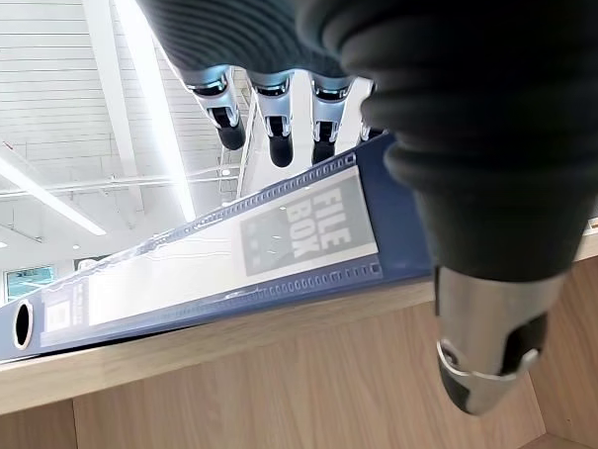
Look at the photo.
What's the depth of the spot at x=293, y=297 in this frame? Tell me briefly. 8.5 centimeters.
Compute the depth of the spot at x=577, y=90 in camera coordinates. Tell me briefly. Maybe 4.2 centimeters.
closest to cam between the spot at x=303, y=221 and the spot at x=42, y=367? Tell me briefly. Should be the spot at x=303, y=221.
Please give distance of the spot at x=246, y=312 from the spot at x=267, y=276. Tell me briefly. Looks like 1.4 centimeters.
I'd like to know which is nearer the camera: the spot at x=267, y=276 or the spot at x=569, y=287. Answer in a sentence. That would be the spot at x=267, y=276.
